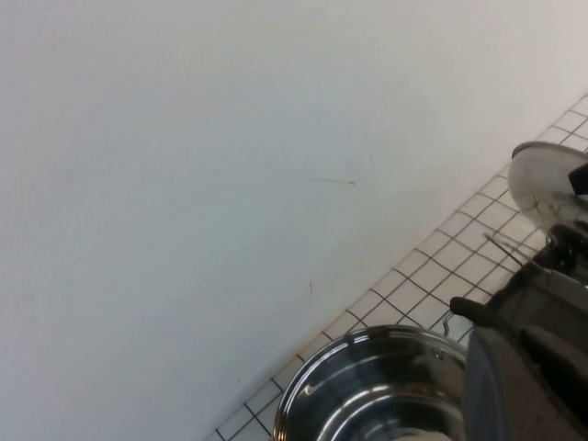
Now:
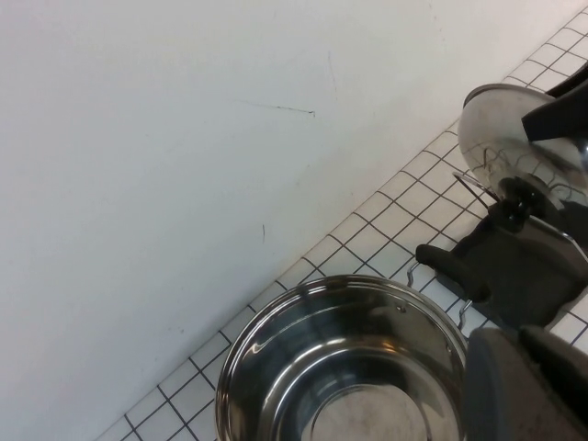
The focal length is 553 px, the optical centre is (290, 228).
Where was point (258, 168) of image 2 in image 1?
[307, 230]
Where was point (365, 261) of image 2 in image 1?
[405, 313]
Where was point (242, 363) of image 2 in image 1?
[296, 403]
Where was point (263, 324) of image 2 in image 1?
[314, 369]
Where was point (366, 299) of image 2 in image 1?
[406, 348]
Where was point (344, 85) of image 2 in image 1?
[382, 157]
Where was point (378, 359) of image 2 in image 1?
[420, 405]
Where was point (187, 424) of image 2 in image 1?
out of view
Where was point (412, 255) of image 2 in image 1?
[449, 307]
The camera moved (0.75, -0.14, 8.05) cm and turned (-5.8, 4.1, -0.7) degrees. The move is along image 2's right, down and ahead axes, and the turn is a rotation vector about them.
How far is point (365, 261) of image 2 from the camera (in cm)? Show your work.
Match in image 1: (405, 313)
Lens distortion: small
With the camera's turn undone = (405, 313) rotated by (5.8, -4.1, 0.7) degrees = (363, 257)
Shift in y = 257 - 261 = -4 px, too small to triangulate
Estimated depth ≈ 73.1 cm
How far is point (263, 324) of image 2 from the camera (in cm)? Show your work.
Match in image 1: (314, 369)
Lens distortion: small
With the camera's turn undone = (314, 369) rotated by (5.8, -4.1, 0.7) degrees = (273, 311)
Shift in y = 311 - 324 = -13 px
Pixels from centre = 311 - 228 = 83 px
Depth = (focal length * move down - pixels from centre * move ahead) / shift = (553 * (-0.14) - 83 * 8.05) / (-13) = (-77.42 - 668.15) / (-13) = -745.57 / (-13) = 57.4 cm
